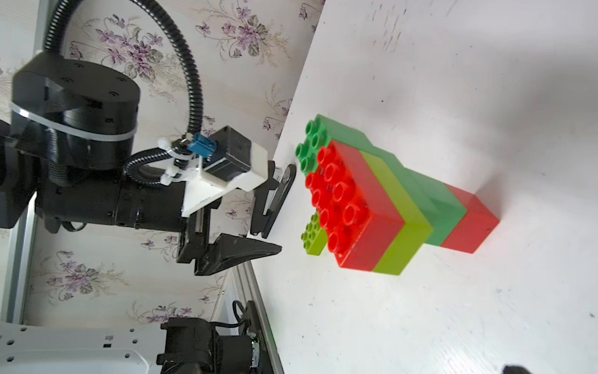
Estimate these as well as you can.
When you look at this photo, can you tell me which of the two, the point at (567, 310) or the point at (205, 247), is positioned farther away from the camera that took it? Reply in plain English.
It would be the point at (205, 247).
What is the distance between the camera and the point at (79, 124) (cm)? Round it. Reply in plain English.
26 cm, roughly.
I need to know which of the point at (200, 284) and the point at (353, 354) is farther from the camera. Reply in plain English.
The point at (200, 284) is the farther one.
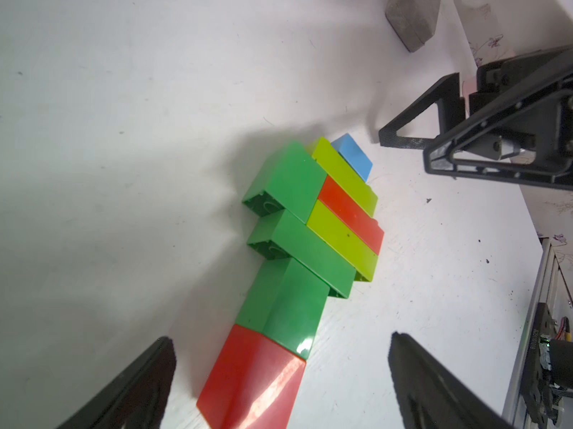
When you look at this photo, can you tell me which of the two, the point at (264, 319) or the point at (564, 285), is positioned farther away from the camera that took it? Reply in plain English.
It would be the point at (564, 285).
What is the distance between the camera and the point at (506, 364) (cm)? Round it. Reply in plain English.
34 cm, roughly.
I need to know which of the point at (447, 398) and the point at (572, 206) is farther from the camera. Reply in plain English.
The point at (572, 206) is the farther one.
